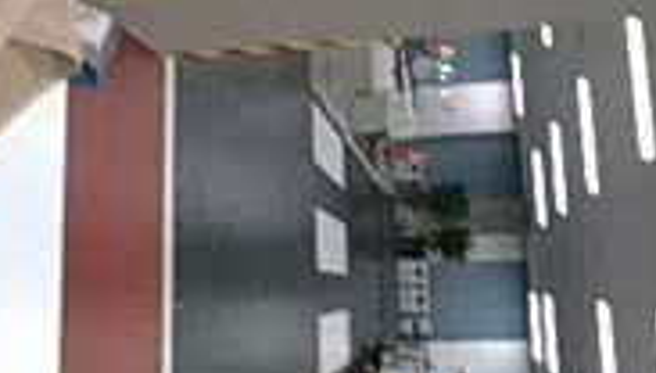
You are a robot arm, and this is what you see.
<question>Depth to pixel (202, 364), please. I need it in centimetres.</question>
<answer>Somewhere near 358.5 cm.</answer>
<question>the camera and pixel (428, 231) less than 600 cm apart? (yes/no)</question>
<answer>no</answer>
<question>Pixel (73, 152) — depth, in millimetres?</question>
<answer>Close to 2367 mm.</answer>
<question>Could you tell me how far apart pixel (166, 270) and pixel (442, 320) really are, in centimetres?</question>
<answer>About 1216.9 cm, straight-line.</answer>
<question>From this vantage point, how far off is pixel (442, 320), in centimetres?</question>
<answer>The camera is 1485.6 cm from pixel (442, 320).</answer>
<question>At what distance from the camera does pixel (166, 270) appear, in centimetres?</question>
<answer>Looks like 319.5 cm.</answer>
